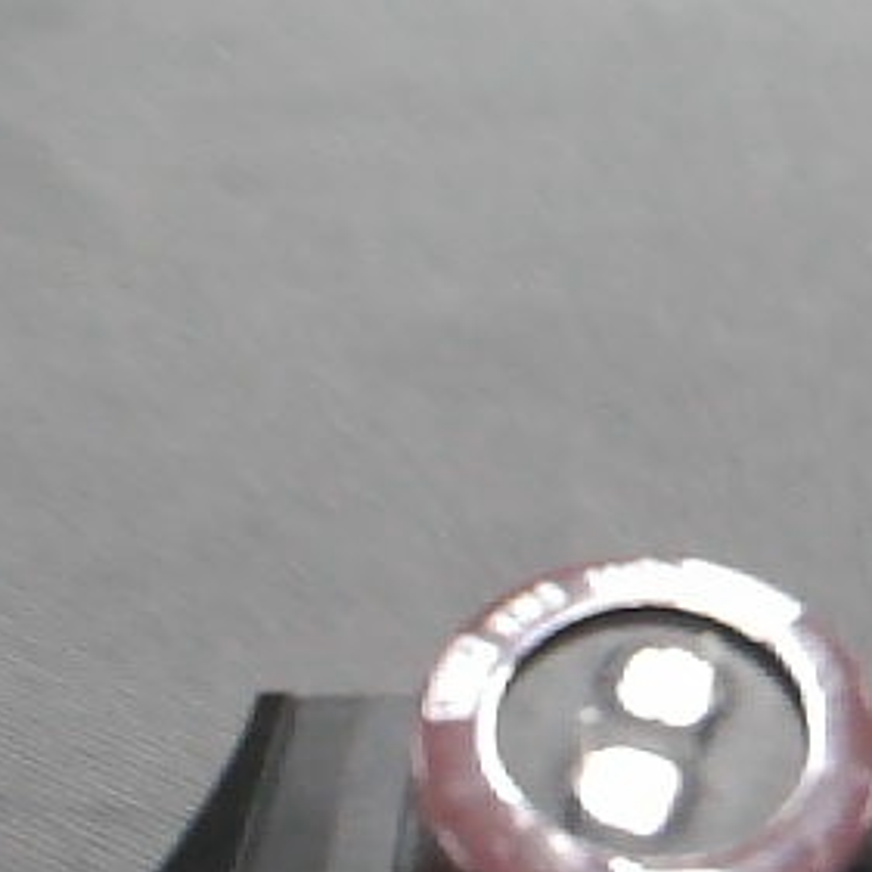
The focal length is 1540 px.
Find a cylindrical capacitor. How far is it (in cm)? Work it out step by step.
Position in the image: (650, 755)
Edges: (420, 870), (861, 870)
Span in pixels = 861 - 420 = 441 px
Real span ≈ 2.7 cm
Distance from the camera = focal length × real span / span in pixels = 1540 × 2.7 / 441 = 9.4 cm
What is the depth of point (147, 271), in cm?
33.7
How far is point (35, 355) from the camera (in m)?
0.307
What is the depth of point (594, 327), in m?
0.339
